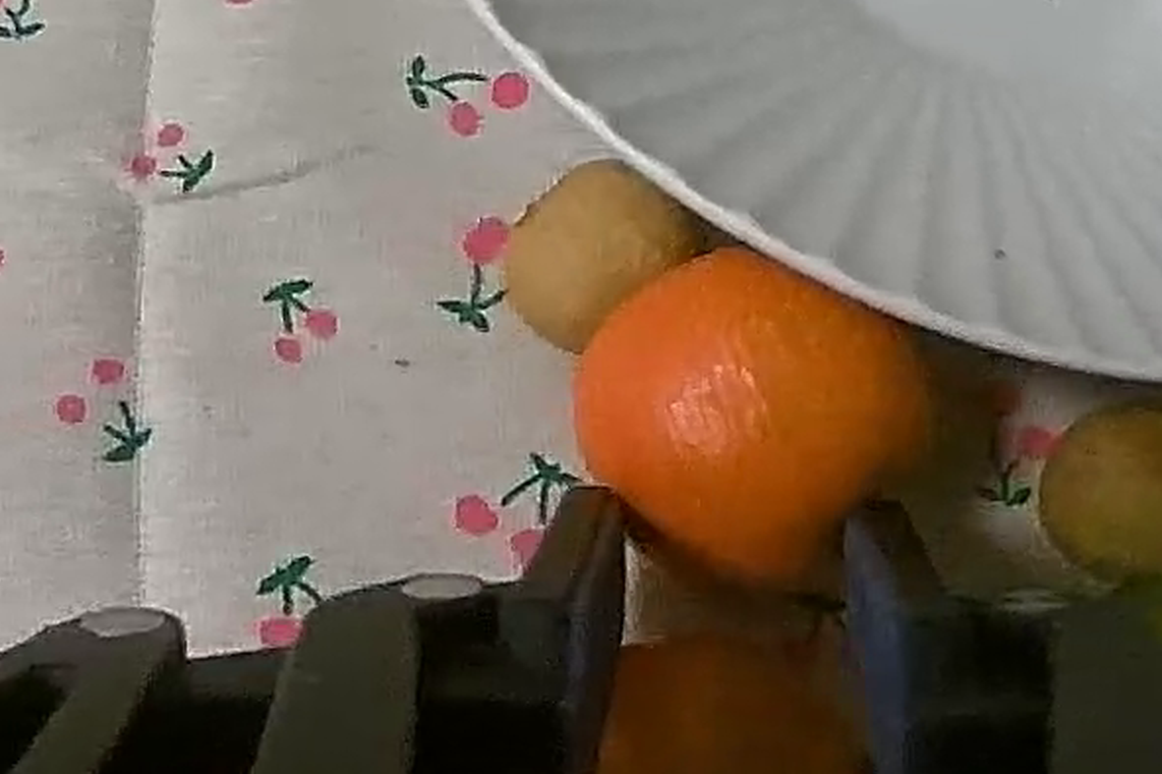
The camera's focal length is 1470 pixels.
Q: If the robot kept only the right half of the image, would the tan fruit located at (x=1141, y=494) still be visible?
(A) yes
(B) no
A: (A) yes
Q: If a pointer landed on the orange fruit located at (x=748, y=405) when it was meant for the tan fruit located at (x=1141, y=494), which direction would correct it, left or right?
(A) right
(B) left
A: (A) right
